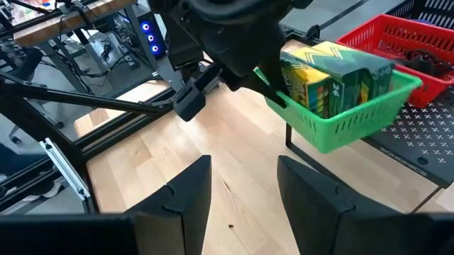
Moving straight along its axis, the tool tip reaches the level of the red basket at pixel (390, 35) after 30cm.
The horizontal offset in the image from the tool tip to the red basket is 26cm right.
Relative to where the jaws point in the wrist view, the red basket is 6cm up.
